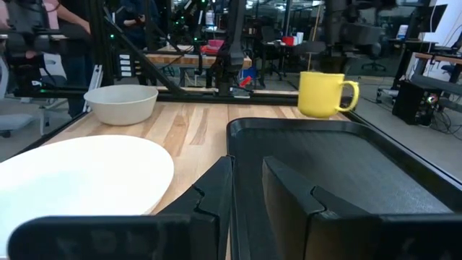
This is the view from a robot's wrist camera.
**Question:** Where's the round white plate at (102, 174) relative to the claw, left or right?
**Answer:** Left.

**Question:** How far is the mug from where the fingertips are?
**Answer:** 397 mm.

**Question:** What's the along-axis gap between the gripper tips and the round white plate?
**Answer:** 231 mm.

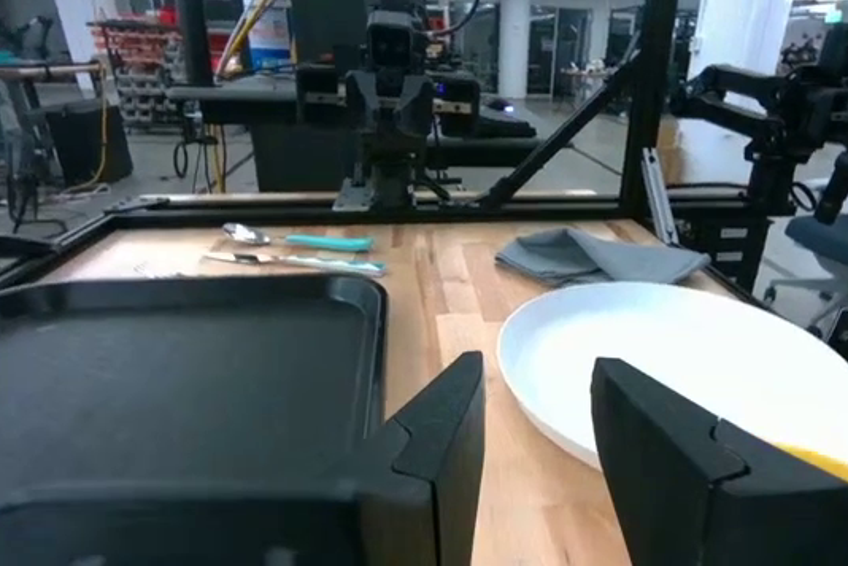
**Question:** Where's the round white plate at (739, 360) relative to the claw, left or right?
**Answer:** Right.

**Question:** What's the along-axis gap between the gripper tips and the round white plate?
**Answer:** 264 mm.

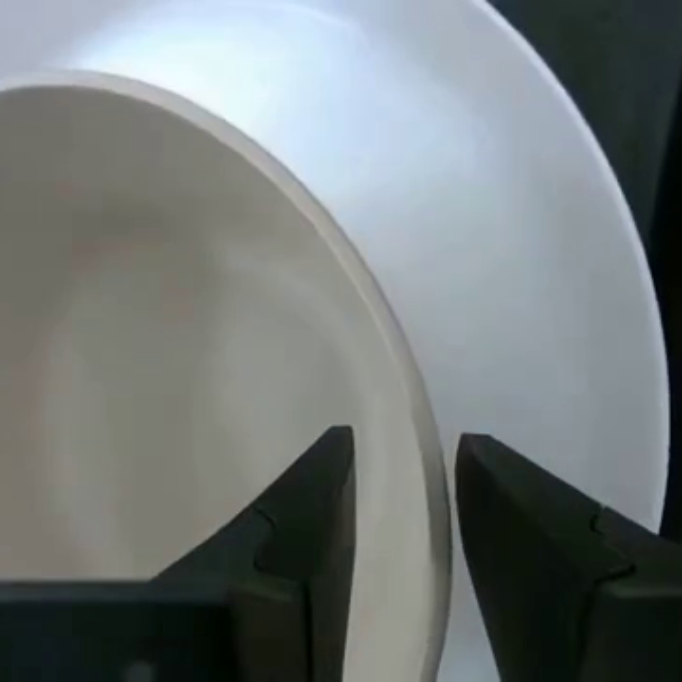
**Question:** Where's the white bowl at (93, 323) relative to the claw, left or right?
**Answer:** Left.

**Question:** What's the along-axis gap between the gripper tips and the white bowl at (93, 323)?
**Answer:** 75 mm.

